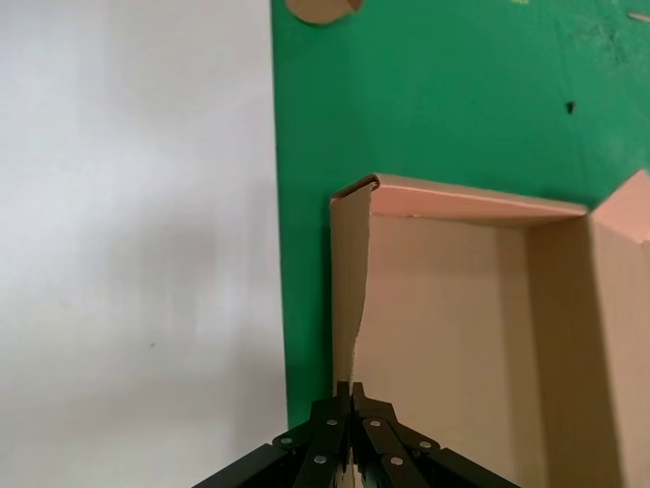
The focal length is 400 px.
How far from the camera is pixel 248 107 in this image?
0.807 feet

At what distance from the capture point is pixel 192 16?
23.9cm

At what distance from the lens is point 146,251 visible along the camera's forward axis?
20.7 cm

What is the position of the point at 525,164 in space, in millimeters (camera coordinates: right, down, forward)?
(179, -74, 356)

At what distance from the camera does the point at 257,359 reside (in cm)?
22.3

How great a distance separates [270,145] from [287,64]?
6.1 cm

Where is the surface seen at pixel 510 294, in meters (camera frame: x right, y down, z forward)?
(0.136, 0.035, 0.295)

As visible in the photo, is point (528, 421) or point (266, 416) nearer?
point (266, 416)

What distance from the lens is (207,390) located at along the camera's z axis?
0.684 feet

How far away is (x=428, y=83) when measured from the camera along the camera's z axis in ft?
1.04

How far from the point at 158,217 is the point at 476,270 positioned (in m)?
0.21

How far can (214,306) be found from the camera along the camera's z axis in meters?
0.22

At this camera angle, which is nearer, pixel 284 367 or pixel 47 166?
pixel 47 166

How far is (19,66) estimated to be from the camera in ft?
0.64

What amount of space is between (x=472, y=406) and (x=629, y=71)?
17.65 inches

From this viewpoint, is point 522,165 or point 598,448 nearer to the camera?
point 598,448

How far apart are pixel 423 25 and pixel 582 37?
23.1 cm

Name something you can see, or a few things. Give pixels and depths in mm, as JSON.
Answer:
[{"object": "box", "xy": [457, 306], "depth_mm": 274}]
